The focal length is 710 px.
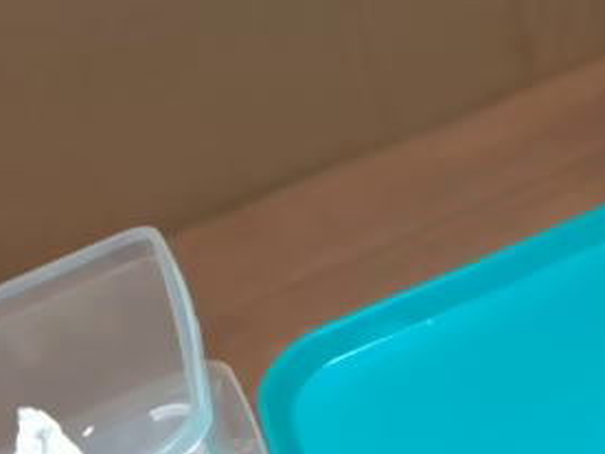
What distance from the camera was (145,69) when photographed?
571mm

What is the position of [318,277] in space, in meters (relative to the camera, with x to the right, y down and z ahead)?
(0.012, 0.034, 0.480)

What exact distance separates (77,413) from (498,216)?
28.8cm

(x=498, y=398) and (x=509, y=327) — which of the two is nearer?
(x=498, y=398)

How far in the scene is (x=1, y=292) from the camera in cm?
36.5

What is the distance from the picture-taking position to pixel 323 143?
624 millimetres

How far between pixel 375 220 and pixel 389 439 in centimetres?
21.8

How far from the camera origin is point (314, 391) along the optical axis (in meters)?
0.376

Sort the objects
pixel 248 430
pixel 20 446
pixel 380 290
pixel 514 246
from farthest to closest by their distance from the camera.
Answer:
pixel 380 290, pixel 514 246, pixel 248 430, pixel 20 446

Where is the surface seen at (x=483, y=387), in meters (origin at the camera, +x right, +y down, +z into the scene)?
(0.087, 0.077, 0.337)

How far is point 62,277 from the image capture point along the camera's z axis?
364mm

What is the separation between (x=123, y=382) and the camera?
0.405 metres

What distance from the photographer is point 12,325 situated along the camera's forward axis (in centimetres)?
36.9

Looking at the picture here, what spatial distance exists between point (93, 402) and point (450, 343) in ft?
0.663

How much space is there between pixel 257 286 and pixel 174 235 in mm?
147

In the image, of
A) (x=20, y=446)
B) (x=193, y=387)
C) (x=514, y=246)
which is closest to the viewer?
(x=193, y=387)

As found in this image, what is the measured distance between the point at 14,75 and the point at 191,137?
0.463 ft

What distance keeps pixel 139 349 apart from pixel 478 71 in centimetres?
39.7

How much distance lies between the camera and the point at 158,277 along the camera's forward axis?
1.232 feet

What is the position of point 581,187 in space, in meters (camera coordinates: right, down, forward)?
(0.186, -0.026, 0.464)

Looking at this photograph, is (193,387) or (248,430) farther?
(248,430)

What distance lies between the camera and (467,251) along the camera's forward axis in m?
0.446
